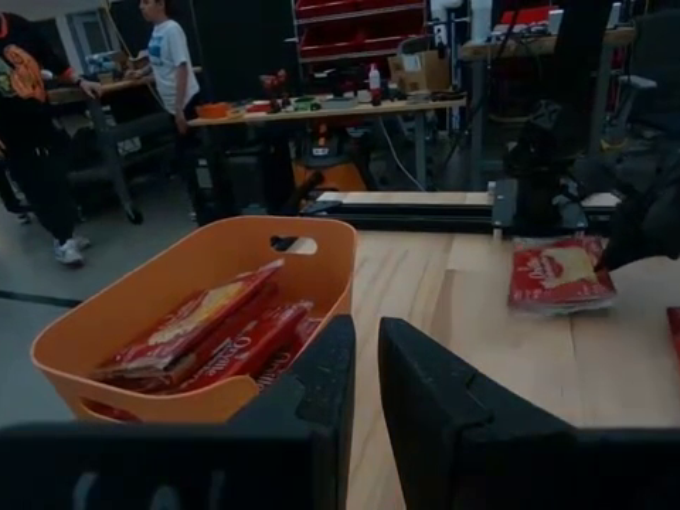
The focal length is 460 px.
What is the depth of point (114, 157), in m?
3.52
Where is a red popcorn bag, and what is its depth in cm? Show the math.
Pixel: (558, 285)
Edges: (512, 278), (608, 273)
Apparent size = sqrt((608 - 512)^2 + (278 - 273)^2) = 96 px
Actual size ≈ 10.7 cm
Depth = focal length * actual size / apparent size = 460 * 10.7 / 96 = 51.3 cm
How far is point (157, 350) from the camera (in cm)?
36.4
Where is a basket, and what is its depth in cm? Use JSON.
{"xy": [224, 250], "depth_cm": 53.2}
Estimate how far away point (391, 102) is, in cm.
289.2
